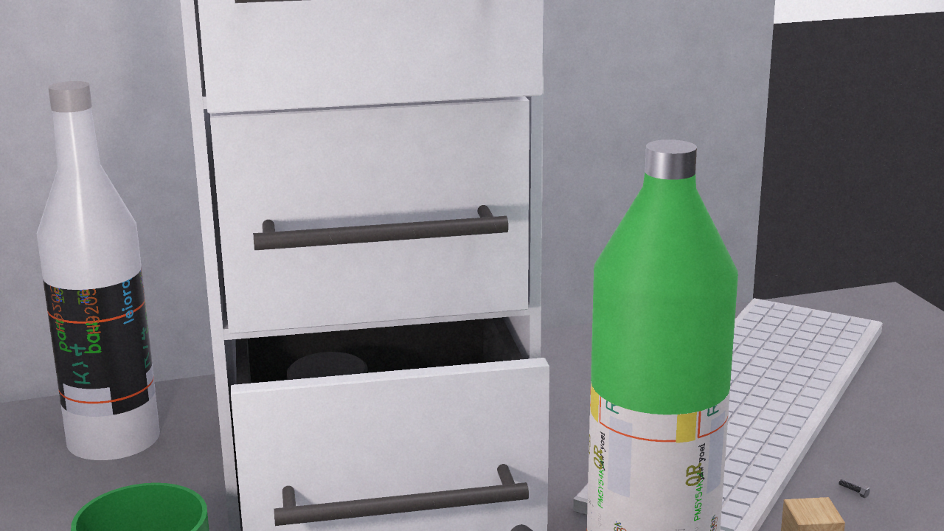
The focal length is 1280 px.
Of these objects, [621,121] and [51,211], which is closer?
[51,211]

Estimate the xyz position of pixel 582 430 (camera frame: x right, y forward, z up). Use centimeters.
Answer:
(9.4, 108.0, -13.9)

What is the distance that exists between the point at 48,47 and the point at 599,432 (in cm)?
82.5

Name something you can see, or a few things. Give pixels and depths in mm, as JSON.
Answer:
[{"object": "bolt", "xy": [856, 488], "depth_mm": 980}]

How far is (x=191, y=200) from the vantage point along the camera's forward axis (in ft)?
4.760

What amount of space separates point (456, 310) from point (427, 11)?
0.216 meters

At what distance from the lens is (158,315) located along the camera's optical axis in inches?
58.55

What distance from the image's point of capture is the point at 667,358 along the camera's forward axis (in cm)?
76.4

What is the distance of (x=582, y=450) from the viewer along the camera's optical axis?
1.047 m

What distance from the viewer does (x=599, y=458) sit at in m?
0.816

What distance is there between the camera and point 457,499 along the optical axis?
818 mm

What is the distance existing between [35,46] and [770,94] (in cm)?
380.7

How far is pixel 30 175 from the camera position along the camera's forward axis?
1.390m

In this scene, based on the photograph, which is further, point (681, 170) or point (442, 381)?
point (442, 381)

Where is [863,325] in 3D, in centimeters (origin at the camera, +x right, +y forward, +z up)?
(37.7, 123.3, -5.8)

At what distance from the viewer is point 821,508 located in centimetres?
90.2

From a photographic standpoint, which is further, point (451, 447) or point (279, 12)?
point (451, 447)

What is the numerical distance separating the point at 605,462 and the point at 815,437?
317 millimetres
